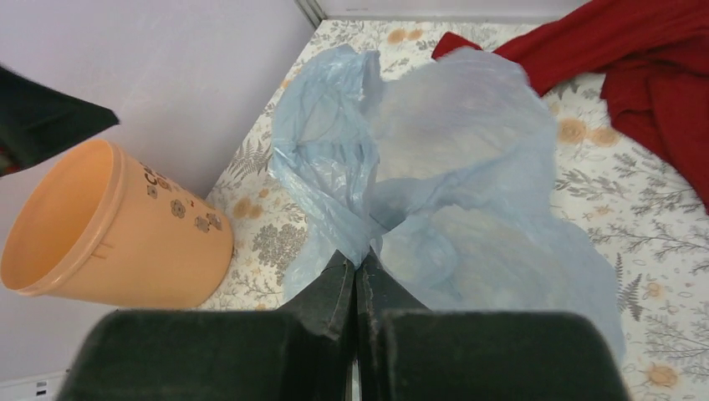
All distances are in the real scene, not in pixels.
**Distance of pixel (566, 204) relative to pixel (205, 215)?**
0.540m.

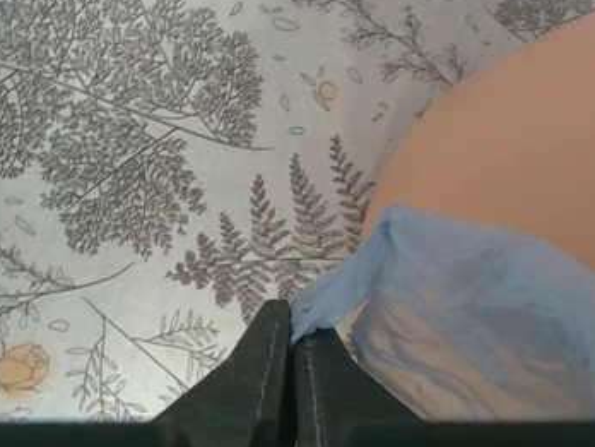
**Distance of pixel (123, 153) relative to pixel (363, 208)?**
0.100m.

